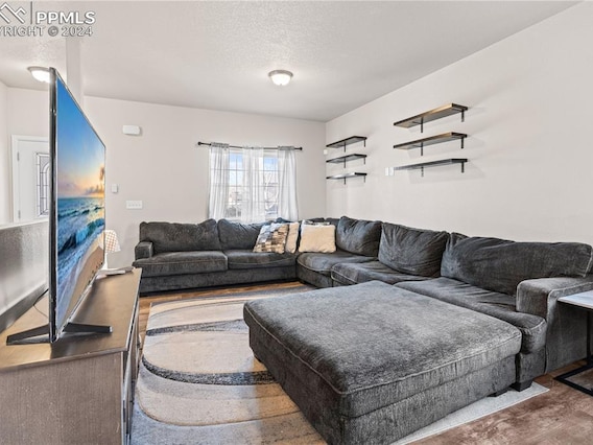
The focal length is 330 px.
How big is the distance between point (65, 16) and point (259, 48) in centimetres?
147

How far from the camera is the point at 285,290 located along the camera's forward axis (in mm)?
4071

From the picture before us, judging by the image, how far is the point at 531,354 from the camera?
189 centimetres

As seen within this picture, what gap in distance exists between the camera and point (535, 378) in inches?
79.1

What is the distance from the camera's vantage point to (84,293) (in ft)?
4.94

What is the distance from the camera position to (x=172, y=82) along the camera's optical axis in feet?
12.6

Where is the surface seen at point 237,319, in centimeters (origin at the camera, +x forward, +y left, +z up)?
(307, 54, -89)

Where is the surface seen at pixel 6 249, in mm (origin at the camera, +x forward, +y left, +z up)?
(1259, 1085, -100)

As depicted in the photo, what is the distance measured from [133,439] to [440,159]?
11.5ft

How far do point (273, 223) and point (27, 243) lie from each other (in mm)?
3740

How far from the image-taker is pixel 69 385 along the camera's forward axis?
0.99 metres

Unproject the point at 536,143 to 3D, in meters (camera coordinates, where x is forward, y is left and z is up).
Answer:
(2.71, -1.95, 0.64)

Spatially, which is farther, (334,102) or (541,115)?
(334,102)

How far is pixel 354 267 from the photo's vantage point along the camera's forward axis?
11.2ft

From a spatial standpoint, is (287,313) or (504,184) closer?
(287,313)

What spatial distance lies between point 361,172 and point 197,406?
383cm

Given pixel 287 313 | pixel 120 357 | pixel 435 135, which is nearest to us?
pixel 120 357

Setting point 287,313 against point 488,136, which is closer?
point 287,313

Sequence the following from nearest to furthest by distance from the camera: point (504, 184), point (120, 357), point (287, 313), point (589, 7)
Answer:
point (120, 357) < point (287, 313) < point (589, 7) < point (504, 184)

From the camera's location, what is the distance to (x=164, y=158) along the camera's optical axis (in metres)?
4.81

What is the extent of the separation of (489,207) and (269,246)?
8.52ft

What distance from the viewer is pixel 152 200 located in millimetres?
4776

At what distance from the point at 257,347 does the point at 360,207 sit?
126 inches
